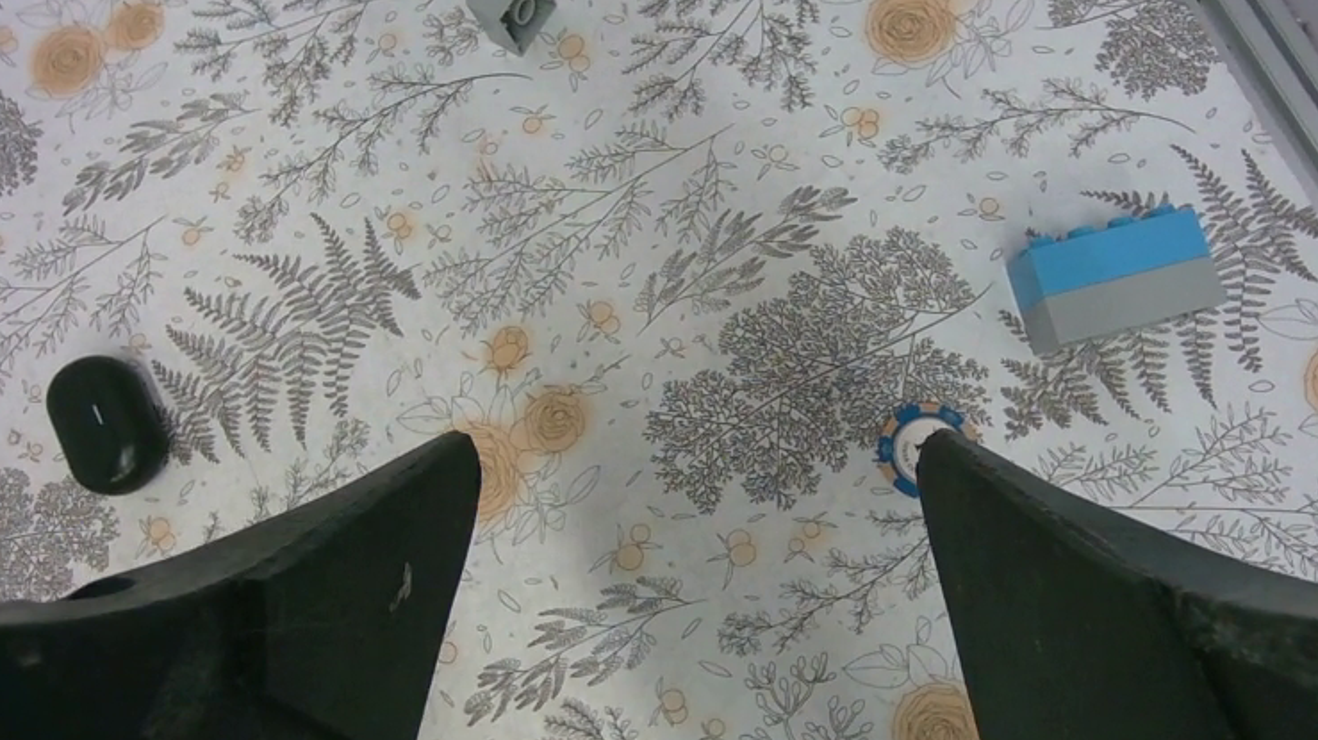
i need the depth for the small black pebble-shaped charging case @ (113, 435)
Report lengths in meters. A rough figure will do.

0.34 m

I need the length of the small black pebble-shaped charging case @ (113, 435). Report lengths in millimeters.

65 mm

